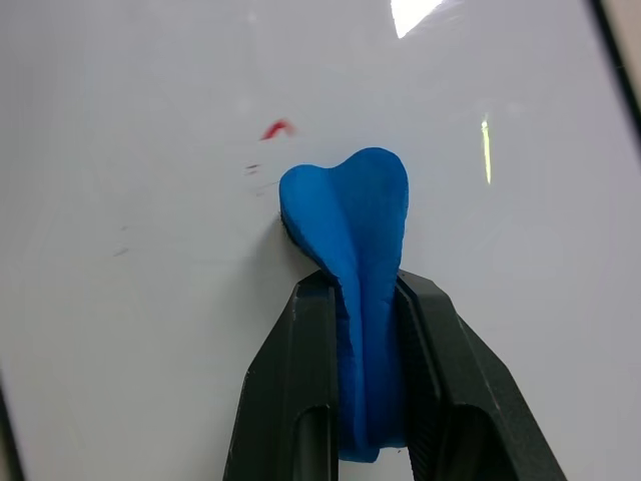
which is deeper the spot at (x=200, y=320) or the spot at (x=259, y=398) the spot at (x=200, y=320)
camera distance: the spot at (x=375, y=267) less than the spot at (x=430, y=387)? no
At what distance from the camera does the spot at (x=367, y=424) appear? about 0.08m
